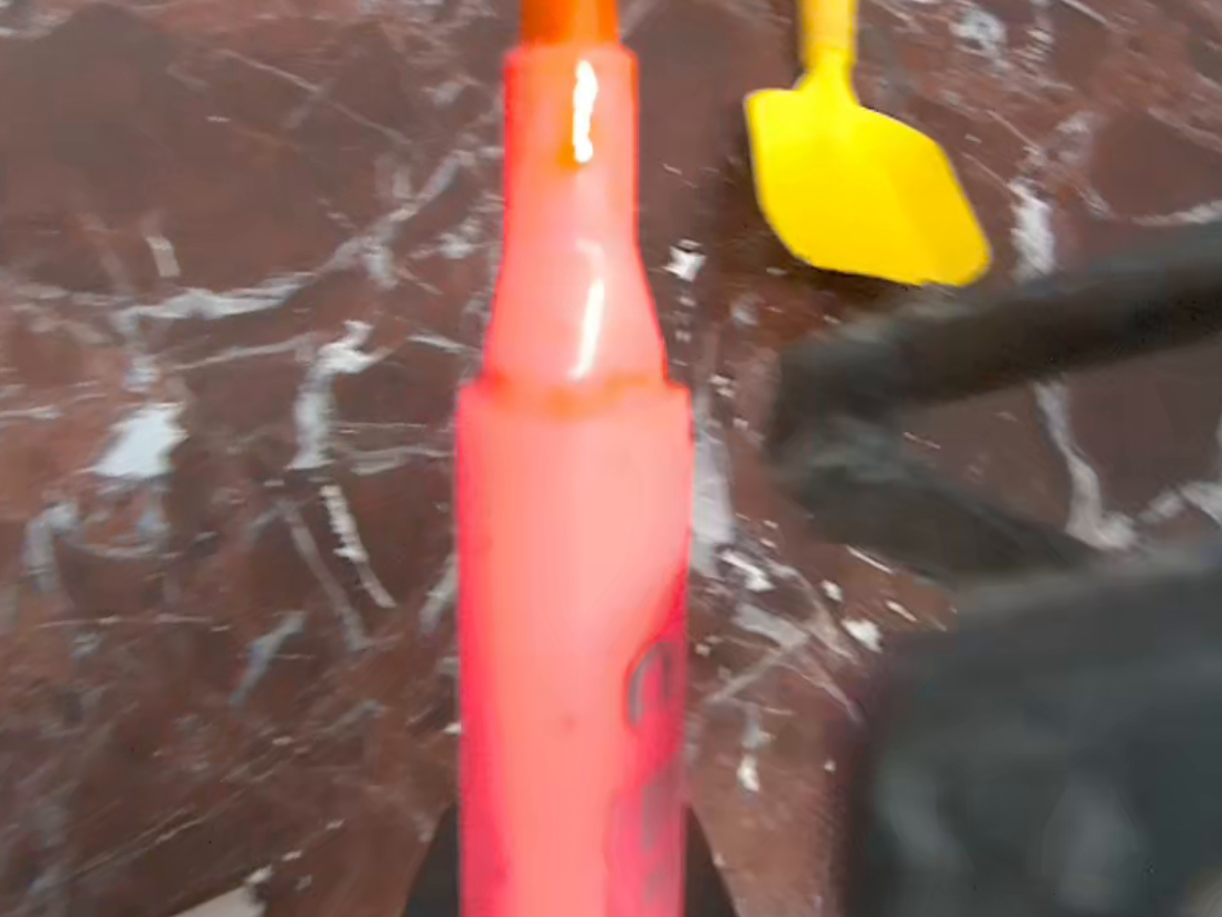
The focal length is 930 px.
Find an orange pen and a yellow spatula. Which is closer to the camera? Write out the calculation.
Orange pen: at (576, 421), depth ≈ 5.3 cm
Yellow spatula: at (862, 198), depth ≈ 29.8 cm
Comparison: 5.3 < 29.8
Answer: orange pen
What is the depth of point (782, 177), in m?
0.286
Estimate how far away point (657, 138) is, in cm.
30.9
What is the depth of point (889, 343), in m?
0.108
